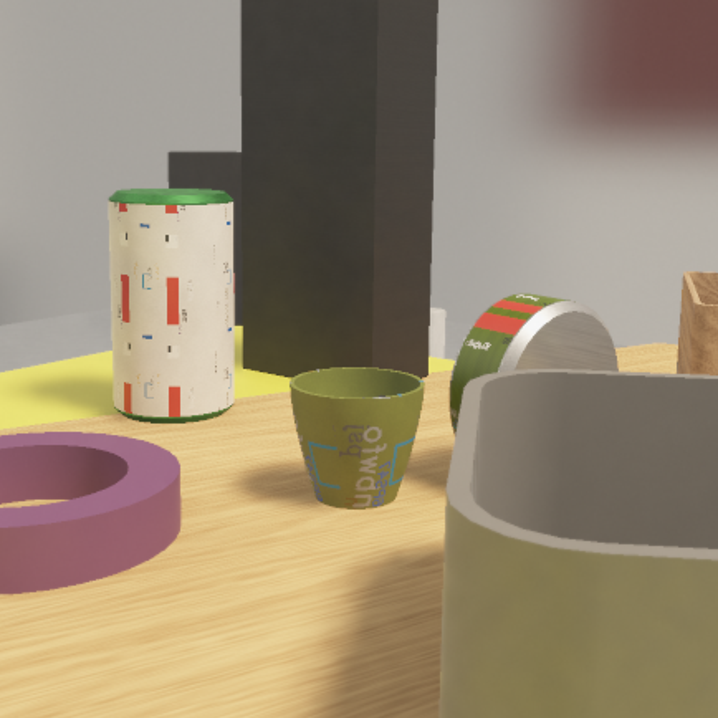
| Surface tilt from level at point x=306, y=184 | 90 degrees |
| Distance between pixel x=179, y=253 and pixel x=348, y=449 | 17.3cm |
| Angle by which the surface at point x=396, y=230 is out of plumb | 0 degrees |
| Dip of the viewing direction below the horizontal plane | 12 degrees |
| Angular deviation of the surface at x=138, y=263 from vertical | 0 degrees |
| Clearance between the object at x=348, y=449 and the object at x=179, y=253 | 11.2cm |
